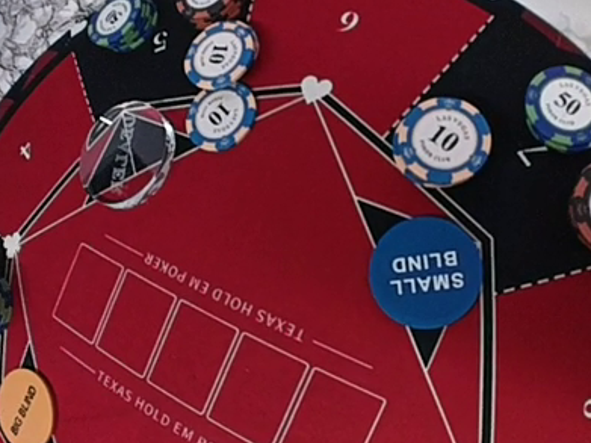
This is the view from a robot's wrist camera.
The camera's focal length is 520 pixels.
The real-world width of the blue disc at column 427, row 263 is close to 5 cm.
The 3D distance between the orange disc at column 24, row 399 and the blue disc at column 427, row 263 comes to 23 cm.
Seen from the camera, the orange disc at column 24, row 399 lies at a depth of 25 cm.
